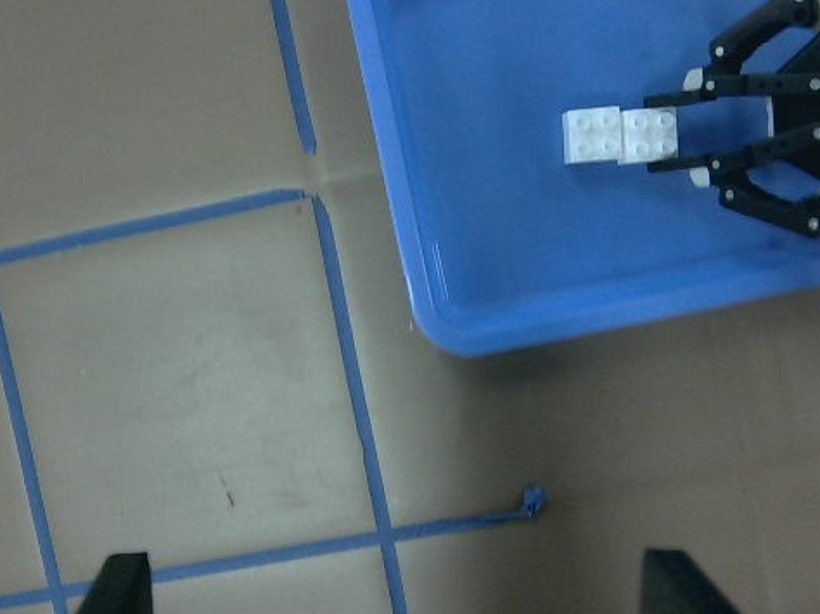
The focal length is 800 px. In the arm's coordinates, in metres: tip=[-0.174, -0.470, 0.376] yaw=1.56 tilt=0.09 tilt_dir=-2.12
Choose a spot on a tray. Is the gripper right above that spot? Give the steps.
Tray: at (512, 12)
Where the gripper would land: (403, 323)
Error right in the picture ≈ 0.072 m
Error up in the picture ≈ 0.204 m
Picture right, in the arm's axes = (cos(yaw), sin(yaw)) = (cos(1.56), sin(1.56)) = (0.011, 1.000)
Picture up, in the arm's axes = (-sin(yaw), cos(yaw)) = (-1.000, 0.011)
Move = error right * picture right + error up * picture up = 0.072 * (0.011, 1.000) + 0.204 * (-1.000, 0.011) = (-0.203, 0.074) m
Goal = tip + move = (-0.174, -0.470) + (-0.203, 0.074) = (-0.377, -0.396) m
Distance to move = sqrt((-0.203)^2 + 0.074^2) = 0.216 m
Lined up (within 0.02 m)? 0.216 >= 0.02, so no
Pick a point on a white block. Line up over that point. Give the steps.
White block: at (594, 130)
Where the gripper would land: (403, 323)
Error right in the picture ≈ 0.119 m
Error up in the picture ≈ 0.124 m
Picture right, in the arm's axes = (cos(yaw), sin(yaw)) = (cos(1.56), sin(1.56)) = (0.011, 1.000)
Picture up, in the arm's axes = (-sin(yaw), cos(yaw)) = (-1.000, 0.011)
Move = error right * picture right + error up * picture up = 0.119 * (0.011, 1.000) + 0.124 * (-1.000, 0.011) = (-0.123, 0.120) m
Goal = tip + move = (-0.174, -0.470) + (-0.123, 0.120) = (-0.297, -0.350) m
Distance to move = sqrt((-0.123)^2 + 0.120^2) = 0.172 m
Lined up to begin with (within 0.02 m)? 0.172 >= 0.02, so no
